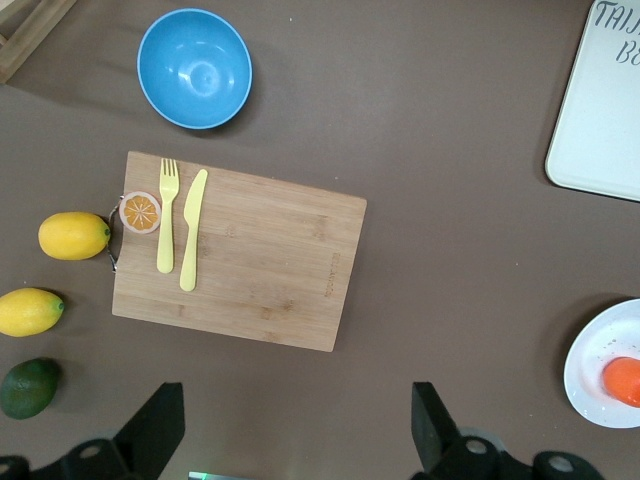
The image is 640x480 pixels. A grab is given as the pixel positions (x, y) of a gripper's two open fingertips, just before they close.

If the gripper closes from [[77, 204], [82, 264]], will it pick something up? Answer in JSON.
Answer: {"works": true}

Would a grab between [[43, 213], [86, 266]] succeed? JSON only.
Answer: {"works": true}

